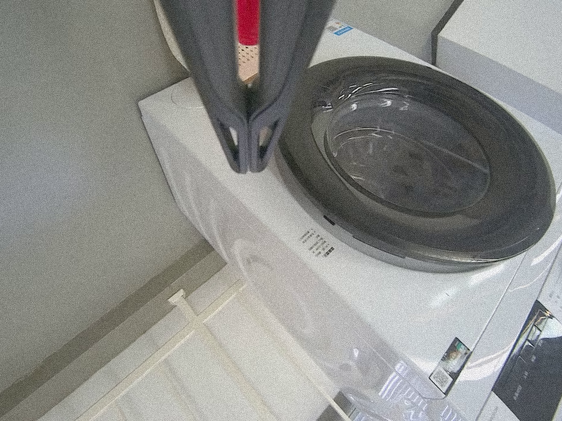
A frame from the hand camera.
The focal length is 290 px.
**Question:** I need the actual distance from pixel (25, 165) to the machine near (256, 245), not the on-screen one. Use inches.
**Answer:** 17.3 inches

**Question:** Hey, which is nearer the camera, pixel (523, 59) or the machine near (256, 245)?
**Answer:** the machine near (256, 245)

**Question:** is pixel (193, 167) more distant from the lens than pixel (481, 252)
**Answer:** yep

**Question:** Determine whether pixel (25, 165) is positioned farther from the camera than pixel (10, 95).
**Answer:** yep

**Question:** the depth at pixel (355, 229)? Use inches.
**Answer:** 15.5 inches

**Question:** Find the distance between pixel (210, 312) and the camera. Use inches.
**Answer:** 44.0 inches

